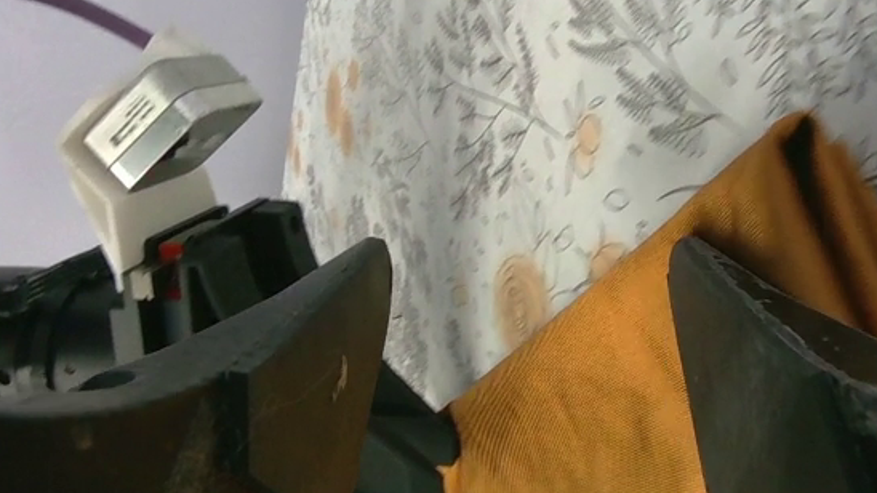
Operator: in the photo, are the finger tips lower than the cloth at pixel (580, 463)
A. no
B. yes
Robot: A. no
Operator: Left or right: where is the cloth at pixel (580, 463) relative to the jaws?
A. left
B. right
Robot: B. right
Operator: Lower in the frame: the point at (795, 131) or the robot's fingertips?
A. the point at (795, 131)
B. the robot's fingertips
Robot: B. the robot's fingertips
